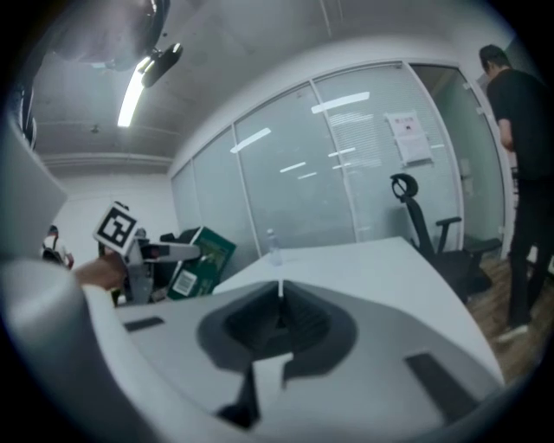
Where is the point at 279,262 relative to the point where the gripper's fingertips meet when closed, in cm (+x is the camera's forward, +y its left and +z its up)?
(68.2, 0.3, -22.8)

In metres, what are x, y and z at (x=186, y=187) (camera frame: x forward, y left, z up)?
(2.185, 1.831, 0.589)

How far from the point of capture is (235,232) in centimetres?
169.8

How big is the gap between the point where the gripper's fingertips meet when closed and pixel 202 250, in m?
0.190

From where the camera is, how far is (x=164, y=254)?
169 mm

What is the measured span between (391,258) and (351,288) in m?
0.287

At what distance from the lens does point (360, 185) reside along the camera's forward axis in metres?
1.004

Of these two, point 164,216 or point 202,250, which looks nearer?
point 202,250

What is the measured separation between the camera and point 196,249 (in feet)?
0.713

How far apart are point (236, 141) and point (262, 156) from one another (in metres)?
0.495

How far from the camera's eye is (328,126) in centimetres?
103.5

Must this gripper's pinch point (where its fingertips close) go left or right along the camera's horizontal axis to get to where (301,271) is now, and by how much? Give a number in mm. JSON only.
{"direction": "right", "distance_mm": 116}

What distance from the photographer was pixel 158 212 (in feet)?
7.556

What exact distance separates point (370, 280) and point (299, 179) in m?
1.030

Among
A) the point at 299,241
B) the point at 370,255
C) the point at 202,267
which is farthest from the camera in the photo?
the point at 299,241

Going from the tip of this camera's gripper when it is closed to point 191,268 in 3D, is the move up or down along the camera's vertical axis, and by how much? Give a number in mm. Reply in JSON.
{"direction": "down", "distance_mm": 44}

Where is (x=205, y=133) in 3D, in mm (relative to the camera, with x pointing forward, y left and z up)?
(1791, 1260, 1408)

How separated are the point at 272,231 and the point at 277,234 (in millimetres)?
634

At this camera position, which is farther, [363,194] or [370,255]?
[363,194]

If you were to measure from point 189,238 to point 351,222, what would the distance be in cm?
130.4

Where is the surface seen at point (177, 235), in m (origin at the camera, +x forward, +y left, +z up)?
(2.559, 2.385, -0.422)

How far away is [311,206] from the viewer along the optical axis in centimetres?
121.7

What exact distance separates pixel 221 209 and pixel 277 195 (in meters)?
0.931

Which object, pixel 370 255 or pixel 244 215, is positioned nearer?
pixel 370 255

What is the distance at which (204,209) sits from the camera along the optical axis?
1.971 m

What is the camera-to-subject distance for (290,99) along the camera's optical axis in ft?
3.741

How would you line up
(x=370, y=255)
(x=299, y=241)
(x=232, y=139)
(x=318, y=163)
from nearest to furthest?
(x=370, y=255)
(x=318, y=163)
(x=299, y=241)
(x=232, y=139)
